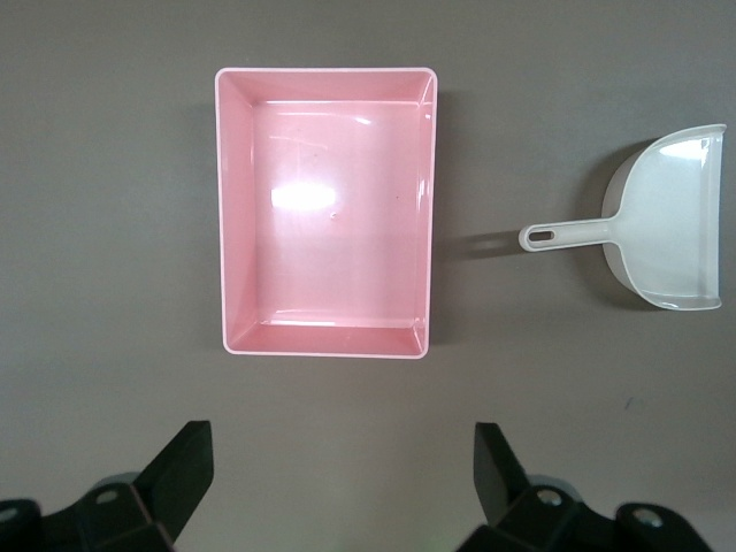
Q1. Find the depth of the spot at 501,194. [cm] Reply in plain English.
A1. It's 59.1 centimeters away.

Q2. Does the gap between the lens and the spot at 192,237 exceed 87 centimeters?
A2. No

Q3. Compute the depth of the spot at 696,123 in camera coordinates. [cm] Reply in plain English.
A3. I'd say 57.2 centimeters.

Q4. I need the actual distance from the spot at 696,123 to the spot at 353,155, not the on-screen one. [cm] Reply in plain English.
A4. Roughly 44.6 centimeters in a straight line.

Q5. How do the spot at 359,373 and the spot at 426,125 compare, which is closer to the camera? Reply in plain English.
A5. It looks like the spot at 426,125 is nearer.

Q6. The spot at 590,435 is how far from the camera in cm? Reply in plain English.
A6. It's roughly 63.0 centimeters from the lens.

Q7. Depth estimate for the spot at 353,155, please. [cm] Reply in plain English.
A7. Depth: 58.8 centimeters.

